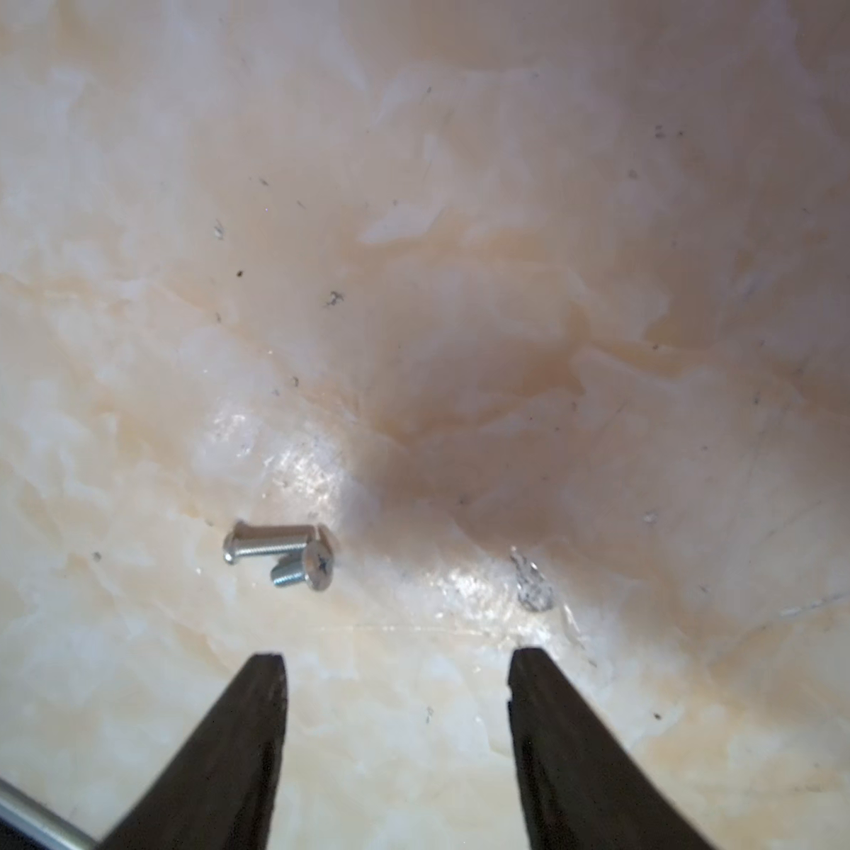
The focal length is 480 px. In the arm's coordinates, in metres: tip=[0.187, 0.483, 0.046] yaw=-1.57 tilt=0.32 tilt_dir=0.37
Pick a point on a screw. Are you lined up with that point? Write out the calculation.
Screw: at (252, 541)
Where the gripper would land: (406, 599)
Error right in the picture ≈ -0.042 m
Error up in the picture ≈ 0.014 m
Picture right, in the arm's axes = (cos(yaw), sin(yaw)) = (cos(-1.57), sin(-1.57)) = (0.001, -1.000)
Picture up, in the arm's axes = (-sin(yaw), cos(yaw)) = (1.000, 0.001)
Move = error right * picture right + error up * picture up = -0.042 * (0.001, -1.000) + 0.014 * (1.000, 0.001) = (0.014, 0.042) m
Goal = tip + move = (0.187, 0.483) + (0.014, 0.042) = (0.201, 0.525) m
Length of the move = sqrt(0.014^2 + 0.042^2) = 0.044 m
Lined up (within 0.02 m)? 0.044 >= 0.02, so no
